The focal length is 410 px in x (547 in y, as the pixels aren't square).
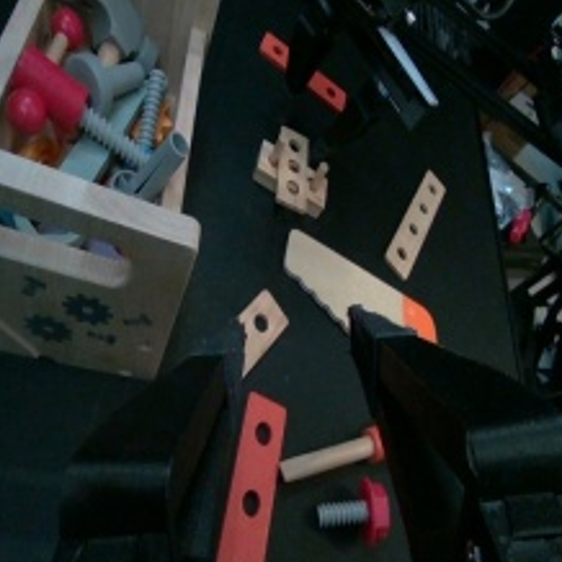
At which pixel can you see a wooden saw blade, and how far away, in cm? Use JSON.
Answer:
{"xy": [341, 279], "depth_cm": 36.2}

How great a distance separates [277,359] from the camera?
31.1 centimetres

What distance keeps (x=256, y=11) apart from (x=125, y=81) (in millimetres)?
243

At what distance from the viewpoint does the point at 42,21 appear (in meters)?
0.256

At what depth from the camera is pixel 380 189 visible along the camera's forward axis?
43.8 centimetres

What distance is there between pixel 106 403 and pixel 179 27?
212 mm

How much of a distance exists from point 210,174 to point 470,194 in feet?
1.141

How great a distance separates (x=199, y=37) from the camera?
0.998 ft

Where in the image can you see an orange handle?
[418, 320]

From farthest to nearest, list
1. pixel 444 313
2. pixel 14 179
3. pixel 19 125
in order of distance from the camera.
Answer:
pixel 444 313 > pixel 19 125 > pixel 14 179

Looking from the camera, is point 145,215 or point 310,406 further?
point 310,406

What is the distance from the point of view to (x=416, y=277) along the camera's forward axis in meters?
0.413

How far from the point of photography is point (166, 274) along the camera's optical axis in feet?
0.595

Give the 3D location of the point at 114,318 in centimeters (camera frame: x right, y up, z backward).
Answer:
(-8.5, -1.4, -20.9)

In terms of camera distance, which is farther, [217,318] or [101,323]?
[217,318]

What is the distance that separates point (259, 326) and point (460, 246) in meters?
0.277

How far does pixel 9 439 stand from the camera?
225 mm

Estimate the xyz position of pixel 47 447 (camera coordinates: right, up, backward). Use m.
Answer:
(-0.132, -0.071, -0.231)

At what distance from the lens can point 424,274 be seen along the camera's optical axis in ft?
1.377

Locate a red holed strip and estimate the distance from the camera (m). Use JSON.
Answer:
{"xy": [251, 465], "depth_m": 0.268}
